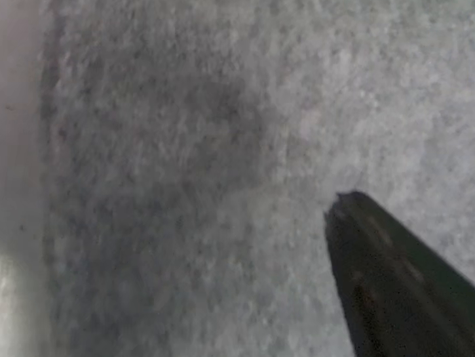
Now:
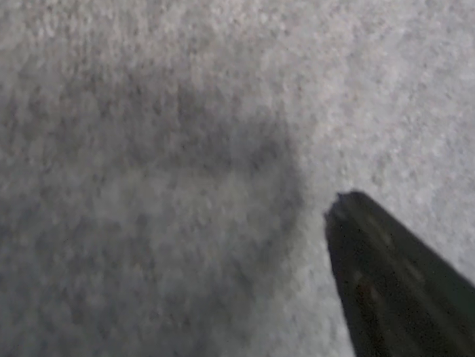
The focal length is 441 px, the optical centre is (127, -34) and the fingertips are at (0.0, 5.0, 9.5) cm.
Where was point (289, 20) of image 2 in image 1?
[381, 100]
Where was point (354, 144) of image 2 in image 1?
[422, 218]
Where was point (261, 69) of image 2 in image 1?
[354, 134]
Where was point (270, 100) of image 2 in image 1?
[357, 161]
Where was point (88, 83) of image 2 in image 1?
[227, 114]
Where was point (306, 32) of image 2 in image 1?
[394, 112]
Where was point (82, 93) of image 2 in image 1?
[222, 120]
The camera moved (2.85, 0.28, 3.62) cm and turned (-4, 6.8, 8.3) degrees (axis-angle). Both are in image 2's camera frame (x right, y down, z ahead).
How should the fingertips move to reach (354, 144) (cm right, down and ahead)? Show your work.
Match in image 1: (422, 218)
Lens distortion: small, but non-square pixels can throw off triangulation
Depth: about 11.3 cm
Right of the camera: about 5.8 cm
Down from the camera: about 4.3 cm
Offset = (right, down, depth) - fingertips = (5.8, 4.3, 11.3) - (0.0, 5.0, 9.5) = (5.8, -0.7, 1.8) cm
If I closed now, would that point be between the fingertips? no
